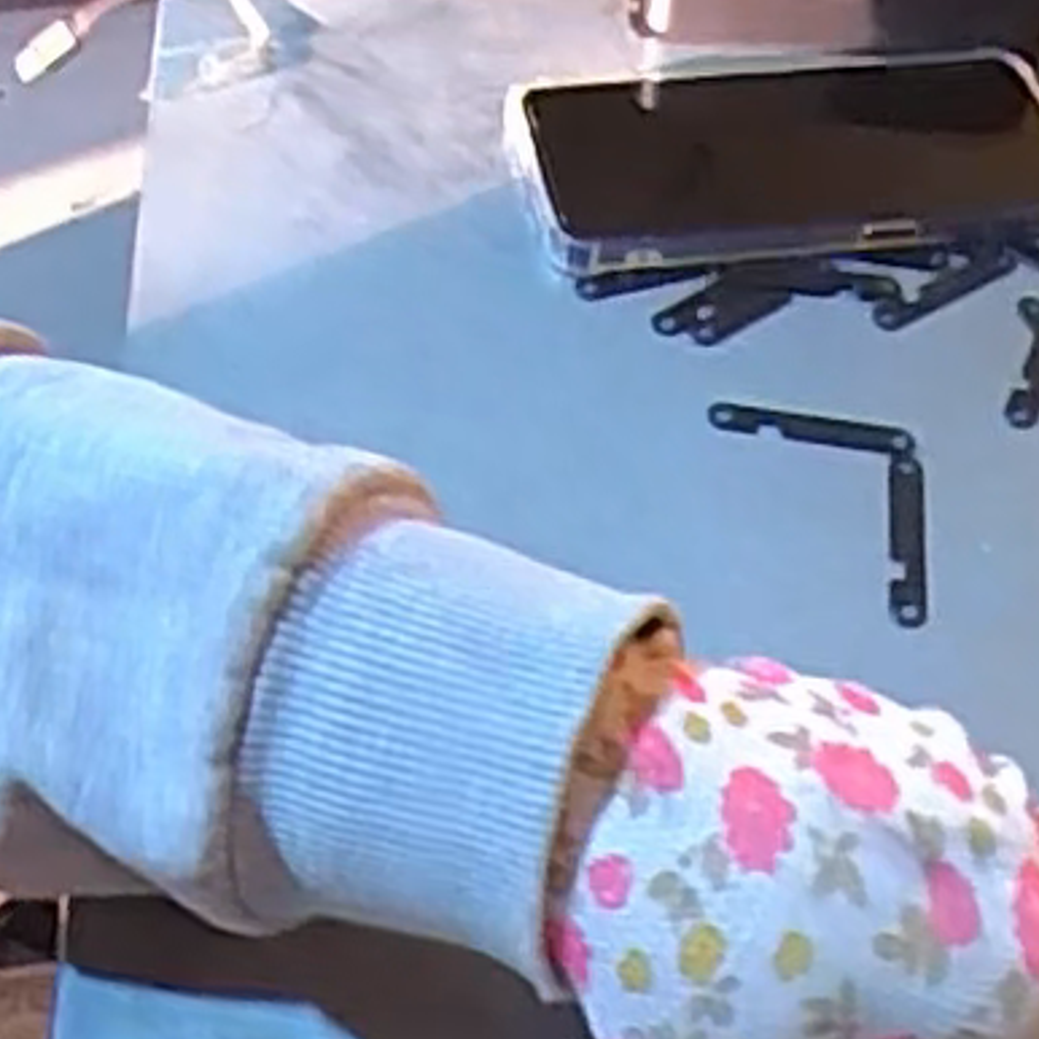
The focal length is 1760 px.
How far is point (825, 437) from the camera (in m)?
0.438
